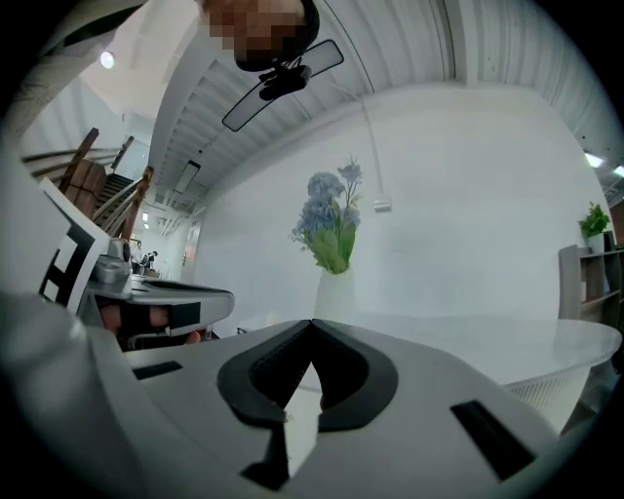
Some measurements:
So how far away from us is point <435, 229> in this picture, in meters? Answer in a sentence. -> Looking through the camera, point <435, 229> is about 0.580 m away.
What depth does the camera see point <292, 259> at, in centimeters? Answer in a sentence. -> In this image, the depth of point <292, 259> is roughly 101.1 cm.
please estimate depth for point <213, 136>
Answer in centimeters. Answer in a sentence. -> Measured from the camera, point <213, 136> is 147.9 cm away.
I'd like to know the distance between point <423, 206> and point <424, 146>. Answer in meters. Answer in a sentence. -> In the real scene, point <423, 206> and point <424, 146> are separated by 0.418 m, point to point.
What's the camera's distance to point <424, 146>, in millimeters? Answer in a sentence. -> The z-distance from the camera to point <424, 146> is 650 mm.
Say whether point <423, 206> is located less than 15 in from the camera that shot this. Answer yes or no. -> no
